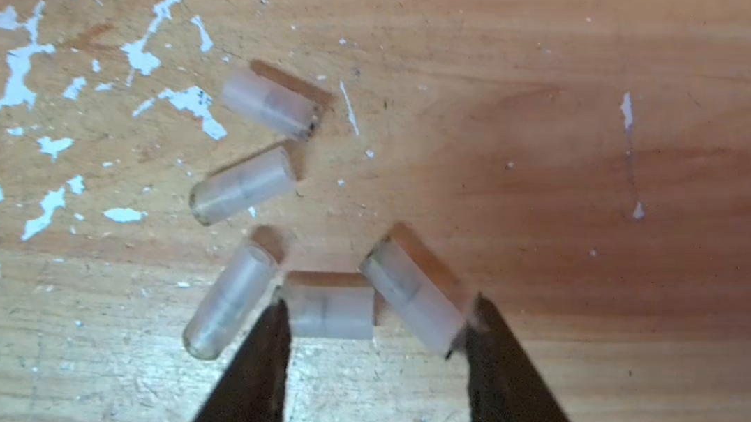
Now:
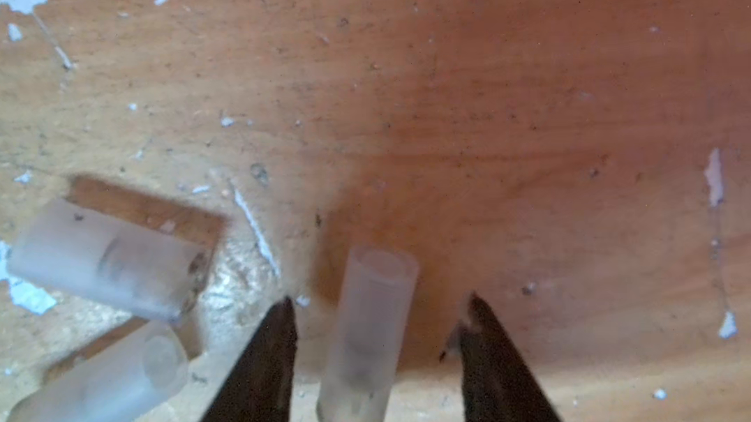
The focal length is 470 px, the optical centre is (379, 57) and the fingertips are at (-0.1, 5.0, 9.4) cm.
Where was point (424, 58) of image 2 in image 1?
[456, 20]
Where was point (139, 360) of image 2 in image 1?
[277, 158]
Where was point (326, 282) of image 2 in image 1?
[385, 143]
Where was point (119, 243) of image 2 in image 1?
[276, 92]
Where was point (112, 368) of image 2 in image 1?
[259, 162]
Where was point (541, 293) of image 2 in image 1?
[516, 170]
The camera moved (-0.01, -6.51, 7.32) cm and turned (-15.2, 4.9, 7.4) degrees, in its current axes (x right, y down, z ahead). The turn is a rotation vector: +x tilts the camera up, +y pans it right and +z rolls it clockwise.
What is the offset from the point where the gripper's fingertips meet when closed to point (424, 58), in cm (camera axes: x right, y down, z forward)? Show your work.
In image 1: (456, 20)
Lens distortion: small
Corrected for the turn = (456, 20) rotated by (15.2, -4.9, -7.4) degrees = (404, -118)
Shift in y = -118 - 58 = -176 px
Pixels from centre = -118 - 57 = -175 px
Depth = (focal length * move down - pixels from centre * move ahead) / shift = (470 * (-6.51) - (-175) * 7.32) / (-176) = (-3059.7 - (-1281)) / (-176) = -1778.7 / (-176) = 10.1 cm
Right of the camera = (x - centre x) * depth / focal length = (424 - 379) * 10.1 / 470 = 1.0 cm
Down from the camera = (y - centre y) * depth / focal length = (58 - 57) * 10.1 / 470 = 0.0 cm
Offset = (right, down, depth) - fingertips = (1.0, 0.0, 10.1) - (-0.1, 5.0, 9.4) = (1.1, -5.0, 0.7) cm
Would closing now pinch that exact spot? no
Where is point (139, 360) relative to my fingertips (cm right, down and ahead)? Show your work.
In image 1: (277, 158)
Lens distortion: small
Corrected for the turn = (277, 158) rotated by (15.2, -4.9, -7.4) degrees = (243, 48)
Shift in y = 48 - 360 = -312 px
Pixels from centre = 48 - 57 = -9 px
Depth = (focal length * move down - pixels from centre * move ahead) / shift = (470 * (-6.51) - (-9) * 7.32) / (-312) = (-3059.7 - (-65.88)) / (-312) = -2993.82 / (-312) = 9.6 cm
Right of the camera ~ -4.9 cm
Down from the camera ~ 5.8 cm
Offset = (right, down, depth) - fingertips = (-4.9, 5.8, 9.6) - (-0.1, 5.0, 9.4) = (-4.8, 0.8, 0.2) cm
Would closing now pinch that exact spot? maybe
